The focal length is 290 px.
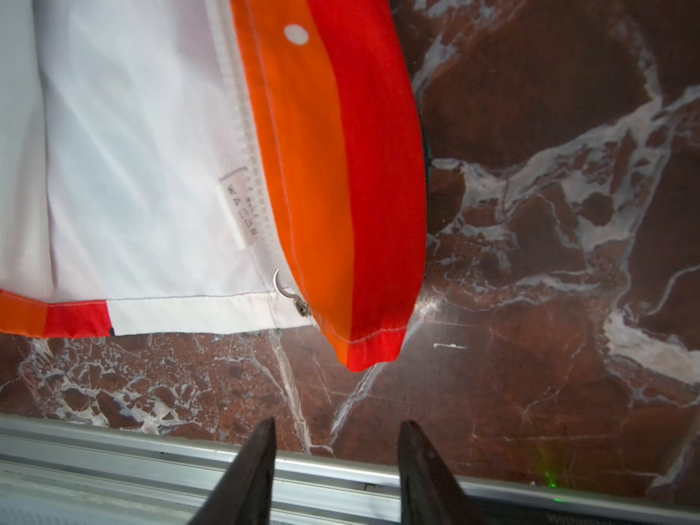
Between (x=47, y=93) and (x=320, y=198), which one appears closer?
(x=320, y=198)

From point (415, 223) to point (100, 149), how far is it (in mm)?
166

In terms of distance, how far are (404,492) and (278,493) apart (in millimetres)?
169

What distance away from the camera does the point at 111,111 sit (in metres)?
0.14

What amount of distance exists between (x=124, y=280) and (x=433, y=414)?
201 mm

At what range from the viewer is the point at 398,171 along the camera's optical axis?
0.12m

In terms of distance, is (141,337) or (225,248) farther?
(141,337)

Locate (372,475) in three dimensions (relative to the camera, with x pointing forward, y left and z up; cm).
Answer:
(19.3, -1.4, -13.0)

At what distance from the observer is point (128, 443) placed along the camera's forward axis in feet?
0.72

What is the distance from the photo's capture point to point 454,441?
0.588 feet

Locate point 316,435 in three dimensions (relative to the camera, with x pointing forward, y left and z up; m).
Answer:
(0.193, 0.023, -0.107)

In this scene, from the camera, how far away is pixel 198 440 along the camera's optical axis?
0.686 feet

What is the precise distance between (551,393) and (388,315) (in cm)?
10.5

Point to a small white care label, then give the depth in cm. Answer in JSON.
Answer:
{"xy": [237, 209], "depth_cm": 15.0}

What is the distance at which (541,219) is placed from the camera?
14.1 centimetres

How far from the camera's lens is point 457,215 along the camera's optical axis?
14.5 centimetres

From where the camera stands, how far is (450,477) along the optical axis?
70 millimetres

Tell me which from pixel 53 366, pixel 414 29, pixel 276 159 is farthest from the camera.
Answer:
pixel 53 366
